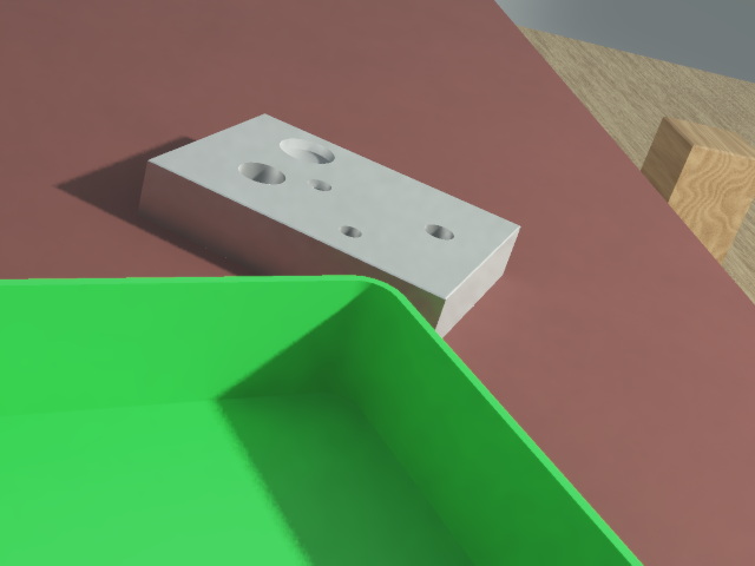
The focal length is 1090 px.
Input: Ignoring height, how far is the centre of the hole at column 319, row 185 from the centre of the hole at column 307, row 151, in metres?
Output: 0.03
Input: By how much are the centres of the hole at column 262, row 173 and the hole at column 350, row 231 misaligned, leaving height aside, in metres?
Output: 0.05
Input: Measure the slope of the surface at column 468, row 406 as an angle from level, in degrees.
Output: 90
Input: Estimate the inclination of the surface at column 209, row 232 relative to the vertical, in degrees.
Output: 0
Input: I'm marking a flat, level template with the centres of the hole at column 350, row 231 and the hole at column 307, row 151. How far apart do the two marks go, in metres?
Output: 0.07
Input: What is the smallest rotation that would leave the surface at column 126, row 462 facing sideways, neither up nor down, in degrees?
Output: 90
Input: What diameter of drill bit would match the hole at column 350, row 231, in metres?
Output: 0.01
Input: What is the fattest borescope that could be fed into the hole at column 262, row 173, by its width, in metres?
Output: 0.02
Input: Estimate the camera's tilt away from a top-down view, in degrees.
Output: 63
